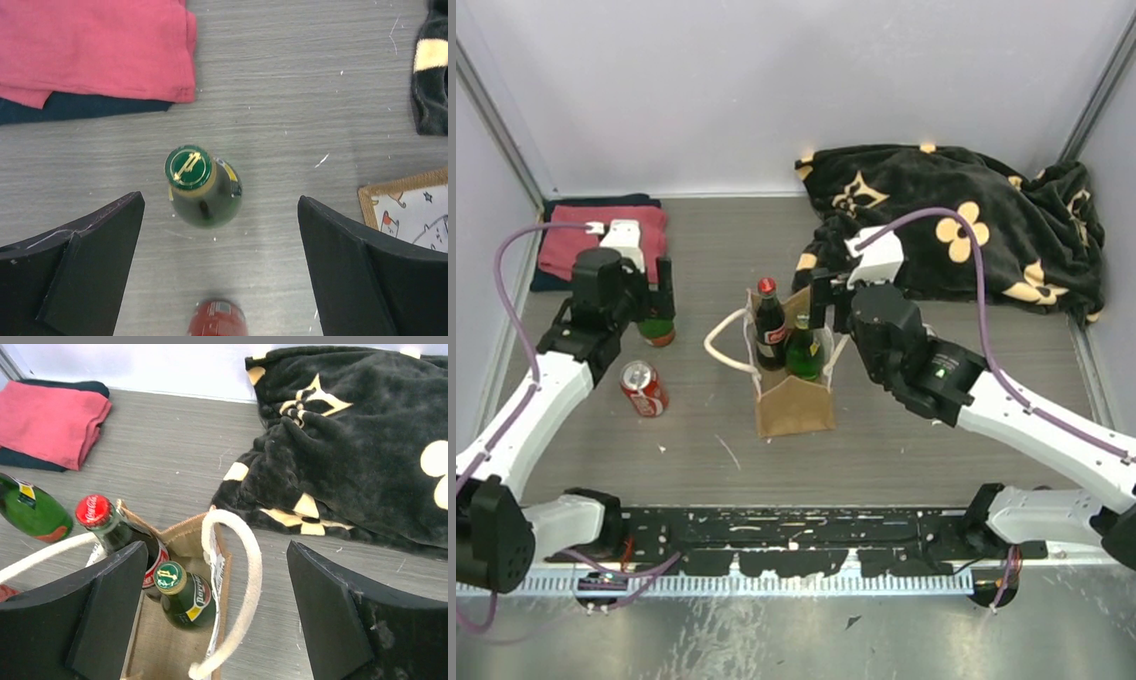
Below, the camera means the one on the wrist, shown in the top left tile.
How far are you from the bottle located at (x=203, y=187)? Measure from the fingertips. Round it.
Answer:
about 1 cm
